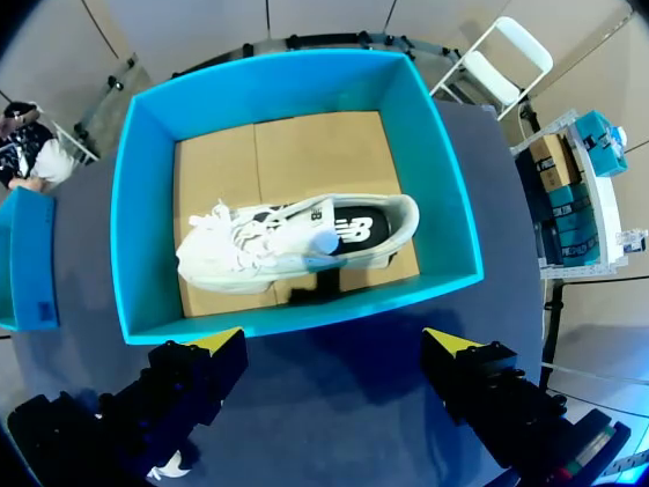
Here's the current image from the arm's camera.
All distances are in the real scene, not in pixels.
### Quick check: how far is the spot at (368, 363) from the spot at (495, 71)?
around 173.7cm

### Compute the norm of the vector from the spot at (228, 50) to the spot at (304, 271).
around 167.1cm

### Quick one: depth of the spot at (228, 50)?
around 111.8cm

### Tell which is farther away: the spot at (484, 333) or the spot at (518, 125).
the spot at (518, 125)

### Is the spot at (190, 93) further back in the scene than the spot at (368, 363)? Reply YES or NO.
NO

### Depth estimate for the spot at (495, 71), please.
around 95.3cm

